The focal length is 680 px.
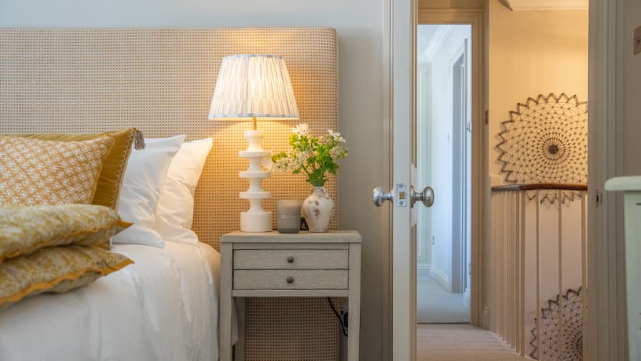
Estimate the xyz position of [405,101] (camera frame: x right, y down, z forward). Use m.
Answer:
(0.21, -0.20, 1.72)

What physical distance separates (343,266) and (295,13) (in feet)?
3.59

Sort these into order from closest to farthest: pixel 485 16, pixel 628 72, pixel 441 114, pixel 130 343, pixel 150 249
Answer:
pixel 130 343
pixel 150 249
pixel 628 72
pixel 485 16
pixel 441 114

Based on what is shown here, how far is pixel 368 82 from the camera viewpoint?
279 cm

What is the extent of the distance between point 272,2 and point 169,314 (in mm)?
1440

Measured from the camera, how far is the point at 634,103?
2646mm

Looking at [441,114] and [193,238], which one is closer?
[193,238]

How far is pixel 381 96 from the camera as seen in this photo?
278 centimetres

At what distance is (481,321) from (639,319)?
319 cm

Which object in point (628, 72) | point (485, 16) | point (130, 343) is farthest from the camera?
point (485, 16)

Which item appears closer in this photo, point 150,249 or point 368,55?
point 150,249

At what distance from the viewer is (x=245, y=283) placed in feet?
7.62

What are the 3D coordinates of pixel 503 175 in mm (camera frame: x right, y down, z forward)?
(1187, -35, 4441)

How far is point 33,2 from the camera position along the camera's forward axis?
9.26ft

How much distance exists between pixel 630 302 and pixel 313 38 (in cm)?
169

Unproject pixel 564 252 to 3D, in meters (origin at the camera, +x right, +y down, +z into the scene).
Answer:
(1.59, 0.47, 4.44)

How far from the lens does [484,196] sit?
4.46 meters

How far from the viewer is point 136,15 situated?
2.80 m

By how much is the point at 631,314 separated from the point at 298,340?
154 cm

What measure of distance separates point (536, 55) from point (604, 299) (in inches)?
82.8

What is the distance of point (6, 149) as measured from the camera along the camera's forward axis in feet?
6.20

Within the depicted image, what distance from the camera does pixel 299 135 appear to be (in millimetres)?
2508

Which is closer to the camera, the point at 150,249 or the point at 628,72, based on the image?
the point at 150,249
